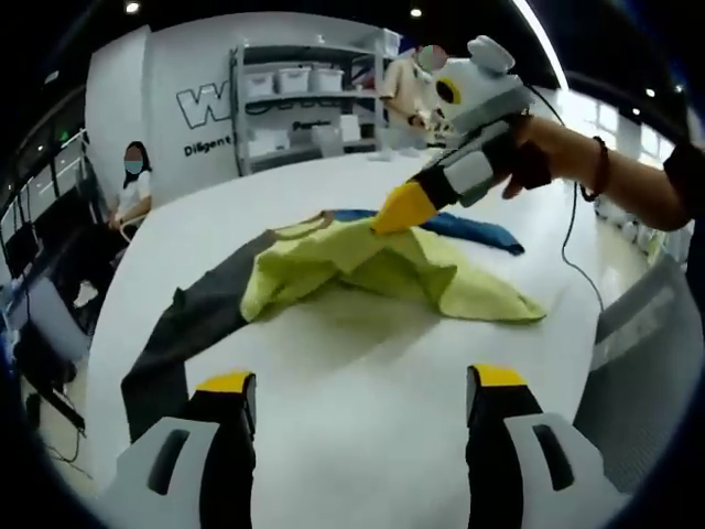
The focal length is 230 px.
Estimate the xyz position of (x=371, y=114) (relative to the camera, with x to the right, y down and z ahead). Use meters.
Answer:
(0.206, -2.167, 2.880)

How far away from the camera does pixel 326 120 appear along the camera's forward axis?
2.573m

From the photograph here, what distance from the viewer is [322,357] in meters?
0.212

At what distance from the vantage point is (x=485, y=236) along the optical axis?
382 millimetres

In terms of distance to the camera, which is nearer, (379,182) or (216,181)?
(379,182)

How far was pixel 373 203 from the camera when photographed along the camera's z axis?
537mm

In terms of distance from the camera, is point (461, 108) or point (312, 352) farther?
point (312, 352)

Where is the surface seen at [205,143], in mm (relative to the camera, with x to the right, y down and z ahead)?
(-1596, -1264, 1835)

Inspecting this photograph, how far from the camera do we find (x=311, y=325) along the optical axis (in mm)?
245

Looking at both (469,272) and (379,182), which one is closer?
(469,272)

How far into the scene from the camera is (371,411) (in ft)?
0.543

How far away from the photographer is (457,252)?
352 millimetres

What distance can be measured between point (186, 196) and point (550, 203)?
1.444m

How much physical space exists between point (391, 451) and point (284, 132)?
254.7 cm

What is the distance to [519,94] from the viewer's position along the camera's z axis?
0.116 m

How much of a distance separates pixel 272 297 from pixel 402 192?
198 mm

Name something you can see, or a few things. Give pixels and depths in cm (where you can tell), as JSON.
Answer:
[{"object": "yellow garment", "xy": [375, 270], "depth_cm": 28.4}, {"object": "white desk", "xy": [364, 375], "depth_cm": 19.5}, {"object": "bright strip light", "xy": [542, 38]}]

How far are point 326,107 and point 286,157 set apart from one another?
901mm
